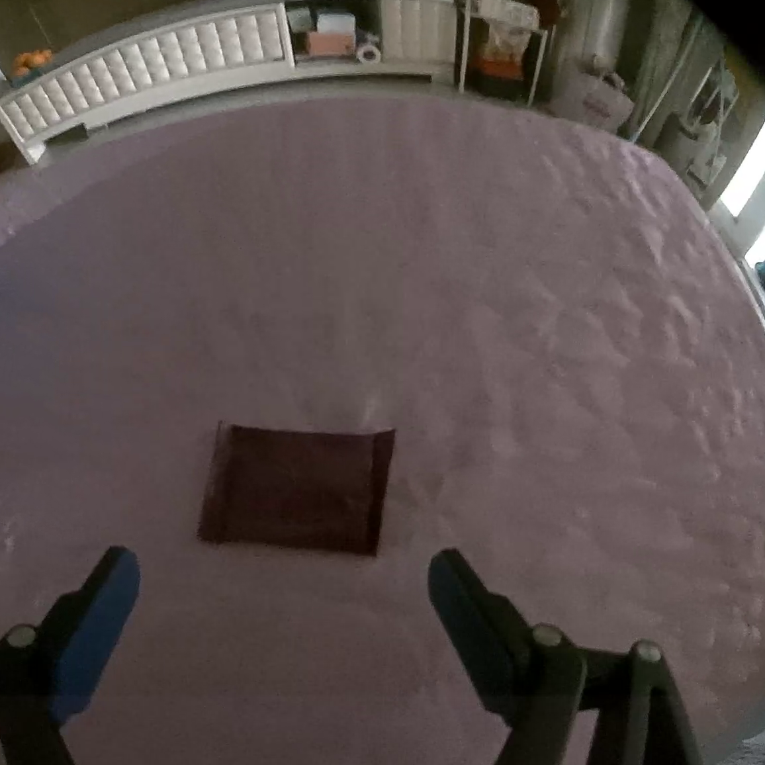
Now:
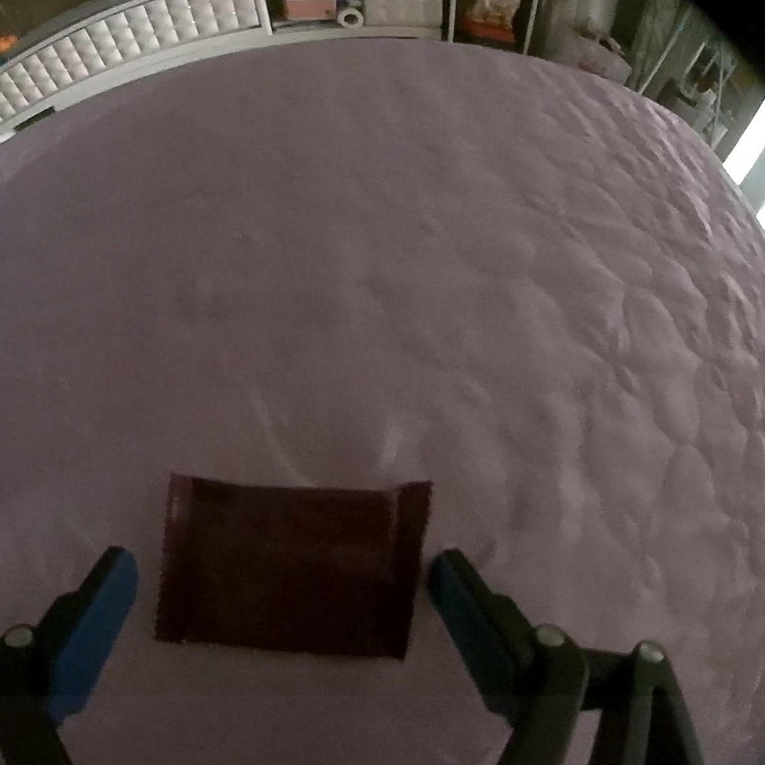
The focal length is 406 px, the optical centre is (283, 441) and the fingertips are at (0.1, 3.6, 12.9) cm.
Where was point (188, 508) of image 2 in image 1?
[224, 450]
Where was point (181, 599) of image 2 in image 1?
[218, 509]
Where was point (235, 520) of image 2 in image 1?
[258, 454]
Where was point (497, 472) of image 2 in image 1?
[446, 431]
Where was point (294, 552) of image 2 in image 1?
[298, 476]
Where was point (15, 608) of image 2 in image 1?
[60, 551]
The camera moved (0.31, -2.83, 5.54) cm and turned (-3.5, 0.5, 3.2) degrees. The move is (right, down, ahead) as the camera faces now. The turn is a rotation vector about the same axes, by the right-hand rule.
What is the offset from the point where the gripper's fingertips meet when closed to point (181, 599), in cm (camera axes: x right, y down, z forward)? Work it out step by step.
Same point in image 1: (218, 509)
Lens distortion: too large to triangulate
Depth by eye ~ 11.6 cm
Right of the camera ~ -3.1 cm
Down from the camera ~ 4.9 cm
Offset = (right, down, depth) - fingertips = (-3.1, 4.9, 11.6) - (0.1, 3.6, 12.9) = (-3.2, 1.3, -1.3) cm
Between the fingers? maybe
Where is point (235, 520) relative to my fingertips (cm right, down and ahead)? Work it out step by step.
Same point in image 1: (258, 454)
Lens distortion: small
Corrected for the turn = (258, 454) rotated by (3.5, -0.5, -3.2) degrees = (255, 431)
Disparity in y = 431 - 520 = -89 px
Pixels from centre = 431 - 441 = -10 px
Depth = (focal length * move down - pixels from centre * move ahead) / disparity = (406 * (-2.83) - (-10) * 5.54) / (-89) = (-1148.98 - (-55.4)) / (-89) = -1093.58 / (-89) = 12.3 cm
Right of the camera = (x - centre x) * depth / focal length = (235 - 283) * 12.3 / 406 = -1.5 cm
Down from the camera = (y - centre y) * depth / focal length = (520 - 441) * 12.3 / 406 = 2.4 cm
Offset = (right, down, depth) - fingertips = (-1.5, 2.4, 12.3) - (0.1, 3.6, 12.9) = (-1.6, -1.2, -0.6) cm
Between the fingers? maybe
